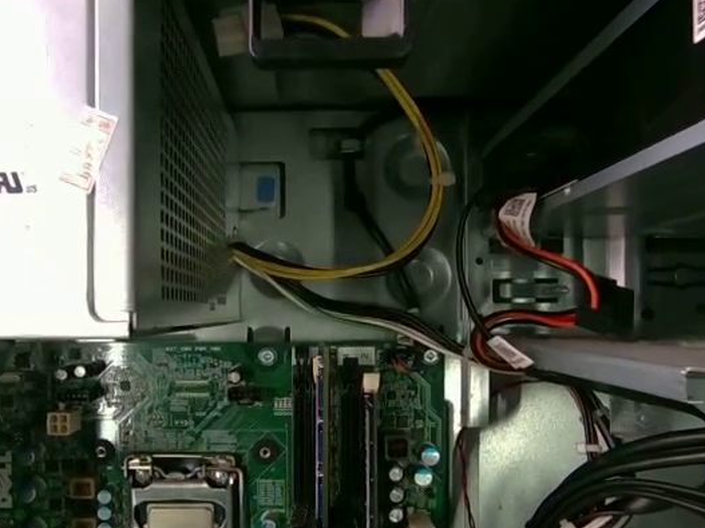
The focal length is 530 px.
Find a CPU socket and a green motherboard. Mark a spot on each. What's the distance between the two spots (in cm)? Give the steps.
CPU socket: at (186, 496), depth ~ 23.4 cm
Green motherboard: at (91, 459), depth ~ 24.1 cm
Offset in the image plane ~ 4.7 cm
Depth offset = 24.1 - 23.4 = 0.7 cm
Straight-line distance = sqrt(offset in the image plane**2 + depth offset**2) = sqrt(4.7**2 + 0.7**2) = 4.8 cm
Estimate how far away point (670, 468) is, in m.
0.171
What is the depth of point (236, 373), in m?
0.234
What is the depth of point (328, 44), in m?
0.098
